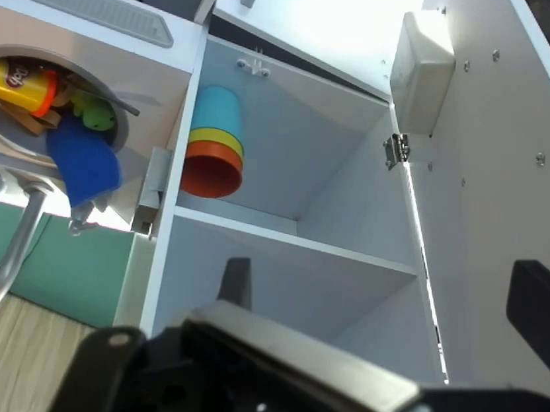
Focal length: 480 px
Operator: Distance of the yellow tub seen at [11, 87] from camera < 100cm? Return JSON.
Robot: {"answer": true}
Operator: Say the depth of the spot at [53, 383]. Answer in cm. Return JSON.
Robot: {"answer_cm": 172.7}
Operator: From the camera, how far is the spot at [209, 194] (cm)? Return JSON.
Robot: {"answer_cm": 57.2}
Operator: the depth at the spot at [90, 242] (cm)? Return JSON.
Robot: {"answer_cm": 163.2}
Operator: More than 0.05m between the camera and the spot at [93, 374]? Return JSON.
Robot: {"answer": true}
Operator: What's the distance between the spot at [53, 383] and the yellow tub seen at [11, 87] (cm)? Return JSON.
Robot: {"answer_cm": 153.6}
